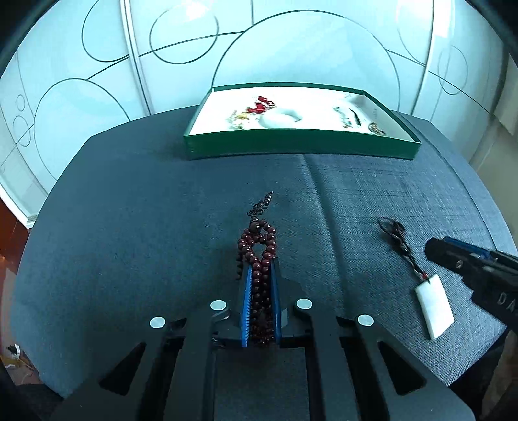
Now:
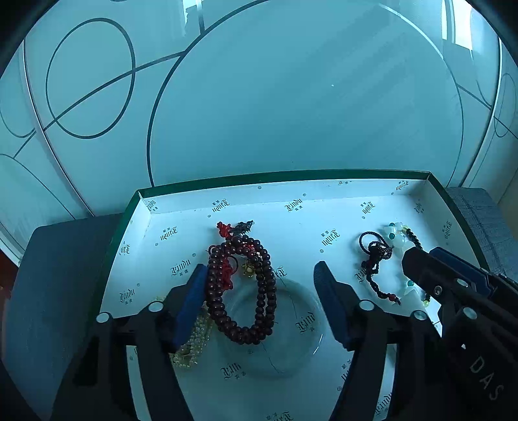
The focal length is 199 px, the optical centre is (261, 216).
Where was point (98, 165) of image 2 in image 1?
[177, 81]
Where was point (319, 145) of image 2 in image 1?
[303, 78]
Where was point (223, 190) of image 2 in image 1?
[257, 89]
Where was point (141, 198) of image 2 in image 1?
[213, 91]
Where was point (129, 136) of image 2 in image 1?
[205, 65]
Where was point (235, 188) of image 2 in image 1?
[263, 88]
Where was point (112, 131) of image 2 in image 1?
[195, 62]
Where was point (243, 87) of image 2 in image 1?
[268, 49]
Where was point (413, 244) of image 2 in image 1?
[352, 113]
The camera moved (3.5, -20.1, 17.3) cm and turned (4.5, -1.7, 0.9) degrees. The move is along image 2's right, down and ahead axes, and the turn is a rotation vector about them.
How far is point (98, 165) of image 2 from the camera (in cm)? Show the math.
In image 1: (177, 81)
Lens distortion: too large to triangulate
Depth by eye ≈ 18.8 cm
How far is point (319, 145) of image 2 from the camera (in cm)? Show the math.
In image 1: (303, 78)
Lens distortion: too large to triangulate
Depth by eye ≈ 20.1 cm
